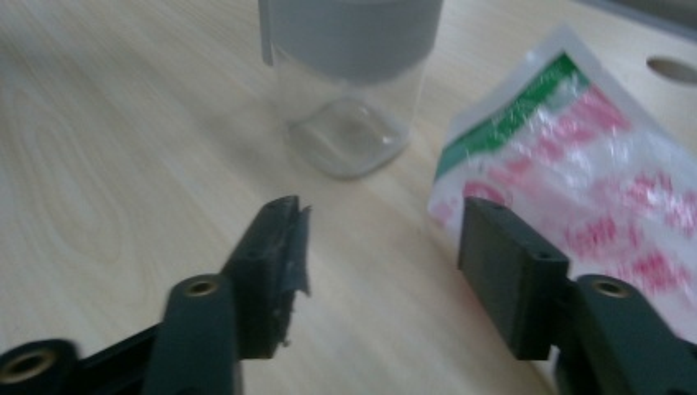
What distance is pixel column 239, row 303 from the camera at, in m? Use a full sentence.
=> In this image, the depth of pixel column 239, row 303 is roughly 0.071 metres.
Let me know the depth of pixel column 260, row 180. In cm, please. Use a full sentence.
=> Pixel column 260, row 180 sits 20.9 centimetres from the camera.
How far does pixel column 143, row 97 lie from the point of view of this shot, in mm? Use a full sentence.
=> Pixel column 143, row 97 has a depth from the camera of 252 millimetres.
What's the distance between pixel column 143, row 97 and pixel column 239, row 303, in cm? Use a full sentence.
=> The distance from pixel column 143, row 97 to pixel column 239, row 303 is 23.8 centimetres.
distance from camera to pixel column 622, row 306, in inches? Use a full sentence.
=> Pixel column 622, row 306 lies at roughly 2.4 inches from the camera.
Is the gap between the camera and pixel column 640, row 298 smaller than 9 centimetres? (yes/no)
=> yes
